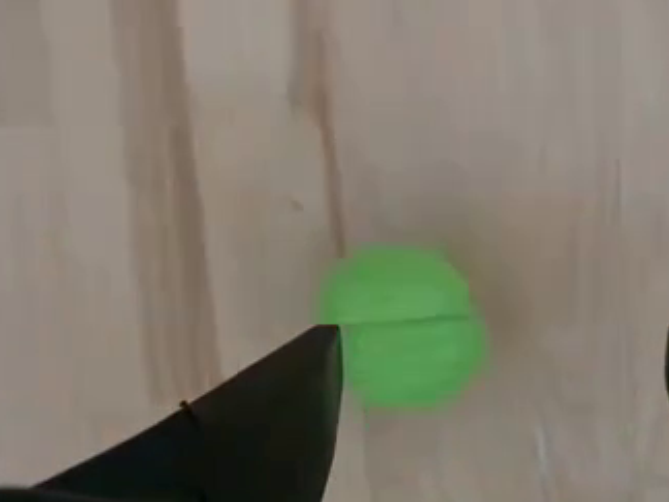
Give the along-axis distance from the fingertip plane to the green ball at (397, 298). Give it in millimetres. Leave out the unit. 75
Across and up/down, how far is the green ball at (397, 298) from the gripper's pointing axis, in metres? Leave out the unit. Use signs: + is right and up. (-0.022, -0.027)
